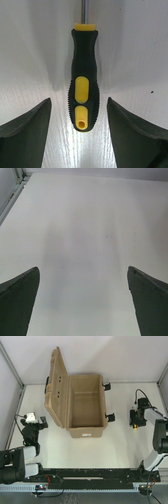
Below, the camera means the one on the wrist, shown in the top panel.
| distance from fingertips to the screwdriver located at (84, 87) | 2.5 cm. |
